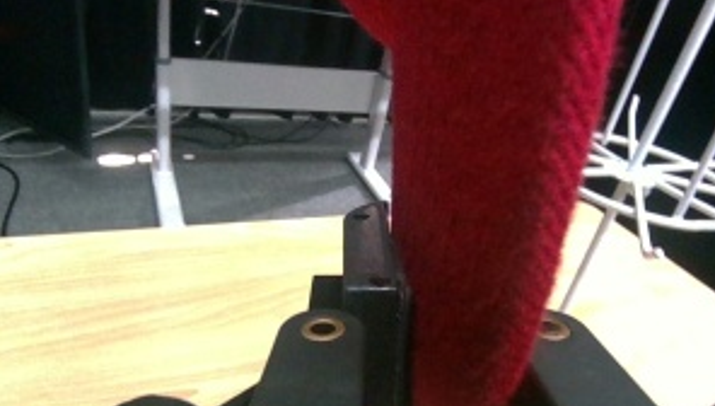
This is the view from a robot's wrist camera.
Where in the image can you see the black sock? black sock not visible
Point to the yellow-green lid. no yellow-green lid visible
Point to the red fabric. (496, 182)
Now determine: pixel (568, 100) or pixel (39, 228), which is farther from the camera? pixel (39, 228)
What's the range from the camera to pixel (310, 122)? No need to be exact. 8 ft
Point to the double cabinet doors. not in frame
